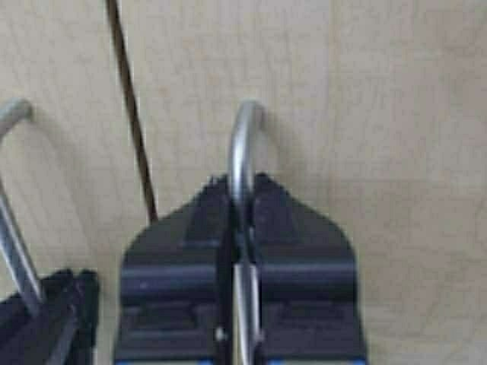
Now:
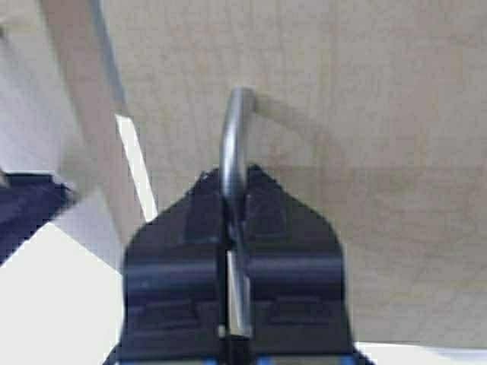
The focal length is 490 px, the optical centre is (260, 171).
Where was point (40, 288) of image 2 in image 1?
out of view
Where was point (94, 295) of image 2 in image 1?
out of view
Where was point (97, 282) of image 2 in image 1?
out of view
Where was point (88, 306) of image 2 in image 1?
out of view
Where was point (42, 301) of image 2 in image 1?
out of view
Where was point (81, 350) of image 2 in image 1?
out of view
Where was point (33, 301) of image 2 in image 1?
out of view
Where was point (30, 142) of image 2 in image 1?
out of view
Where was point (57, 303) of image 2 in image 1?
out of view
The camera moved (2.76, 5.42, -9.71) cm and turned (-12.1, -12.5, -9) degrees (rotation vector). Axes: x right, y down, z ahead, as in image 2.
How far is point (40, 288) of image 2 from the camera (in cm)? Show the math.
Same point in image 1: out of view, so can't triangulate
Estimated depth ≈ 61.3 cm
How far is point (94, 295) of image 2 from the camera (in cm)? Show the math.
Same point in image 1: out of view, so can't triangulate
Estimated depth ≈ 60.4 cm
